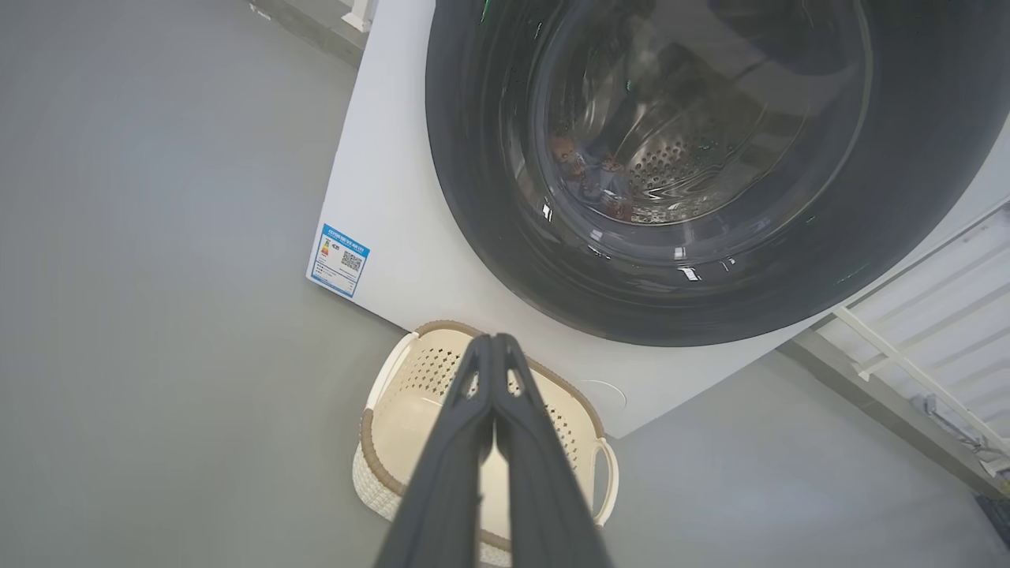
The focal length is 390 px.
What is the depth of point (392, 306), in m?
0.568
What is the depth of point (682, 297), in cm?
41.8
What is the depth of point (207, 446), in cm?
39.4
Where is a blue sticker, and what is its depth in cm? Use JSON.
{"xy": [342, 259], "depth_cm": 53.2}
